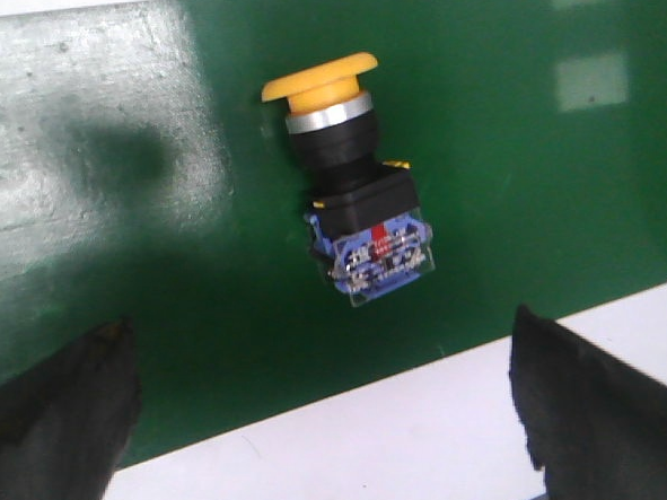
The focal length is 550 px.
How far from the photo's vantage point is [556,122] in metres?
0.23

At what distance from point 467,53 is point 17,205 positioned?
16.6cm

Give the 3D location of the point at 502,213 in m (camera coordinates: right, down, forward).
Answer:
(0.069, -0.015, 0.227)

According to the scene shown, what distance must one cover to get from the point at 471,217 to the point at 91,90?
0.15m

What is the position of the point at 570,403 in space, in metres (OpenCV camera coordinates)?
(0.037, 0.024, 0.089)

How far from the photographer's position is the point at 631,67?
0.771ft

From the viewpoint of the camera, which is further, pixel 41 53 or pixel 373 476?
pixel 373 476

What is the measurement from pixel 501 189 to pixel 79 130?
0.16 meters

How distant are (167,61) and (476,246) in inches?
5.40

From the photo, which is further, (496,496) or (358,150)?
(496,496)

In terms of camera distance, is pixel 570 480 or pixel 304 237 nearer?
pixel 570 480

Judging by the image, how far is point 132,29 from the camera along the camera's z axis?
0.18 meters

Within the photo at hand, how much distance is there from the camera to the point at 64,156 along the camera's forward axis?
0.582 ft

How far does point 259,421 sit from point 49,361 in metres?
0.14

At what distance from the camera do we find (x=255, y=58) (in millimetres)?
189

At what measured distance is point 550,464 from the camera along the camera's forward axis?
95 mm

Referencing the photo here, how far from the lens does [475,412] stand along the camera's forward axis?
31.4 cm

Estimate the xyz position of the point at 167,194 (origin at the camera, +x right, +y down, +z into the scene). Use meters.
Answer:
(-0.057, -0.019, 0.189)

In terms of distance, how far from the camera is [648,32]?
232mm

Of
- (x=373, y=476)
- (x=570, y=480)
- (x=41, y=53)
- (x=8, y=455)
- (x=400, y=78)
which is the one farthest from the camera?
(x=373, y=476)

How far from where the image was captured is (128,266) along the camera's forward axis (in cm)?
18.8

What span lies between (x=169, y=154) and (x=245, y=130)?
0.03 meters

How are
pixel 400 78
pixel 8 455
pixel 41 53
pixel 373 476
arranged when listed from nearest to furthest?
pixel 8 455, pixel 41 53, pixel 400 78, pixel 373 476
